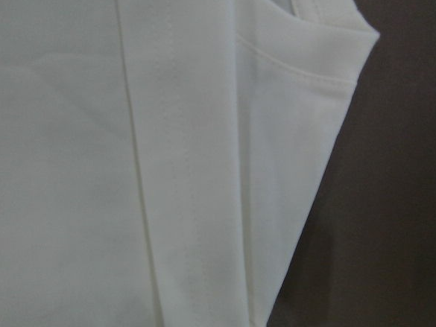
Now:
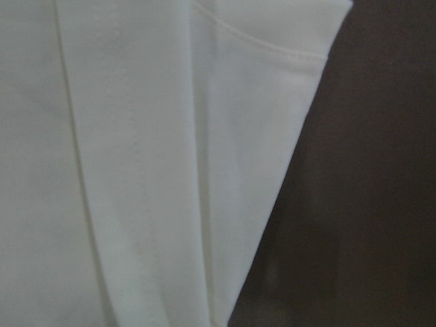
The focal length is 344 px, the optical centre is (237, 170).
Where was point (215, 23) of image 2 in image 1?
[257, 54]
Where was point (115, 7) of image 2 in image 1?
[172, 42]
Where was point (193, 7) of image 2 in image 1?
[238, 41]
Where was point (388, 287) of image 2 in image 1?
[414, 296]
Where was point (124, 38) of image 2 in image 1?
[179, 68]
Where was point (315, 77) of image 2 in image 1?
[345, 101]
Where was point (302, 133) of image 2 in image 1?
[333, 151]
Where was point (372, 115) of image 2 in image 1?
[397, 134]
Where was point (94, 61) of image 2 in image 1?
[153, 89]
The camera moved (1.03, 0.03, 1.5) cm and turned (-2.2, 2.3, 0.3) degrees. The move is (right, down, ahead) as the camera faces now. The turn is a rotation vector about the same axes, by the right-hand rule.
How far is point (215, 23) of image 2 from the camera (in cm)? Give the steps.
In image 1: (257, 54)
Lens distortion: small
Without the rotation = (257, 54) rotated by (2.2, -2.3, -0.3) degrees = (243, 39)
Parallax in x = 243 - 215 = 28 px
Pixels from centre = 243 - 237 = 6 px
Depth = (focal length * move right - pixels from centre * move ahead) / parallax = (344 * 1.03 - 6 * 1.5) / 28 = (354.32 - 9) / 28 = 345.32 / 28 = 12.3 cm
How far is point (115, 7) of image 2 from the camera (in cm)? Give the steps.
In image 1: (172, 42)
Lens distortion: small
Without the rotation = (172, 42) rotated by (2.2, -2.3, -0.3) degrees = (156, 26)
Parallax in x = 156 - 115 = 41 px
Pixels from centre = 156 - 237 = -81 px
Depth = (focal length * move right - pixels from centre * move ahead) / parallax = (344 * 1.03 - (-81) * 1.5) / 41 = (354.32 - (-121.5)) / 41 = 475.82 / 41 = 11.6 cm
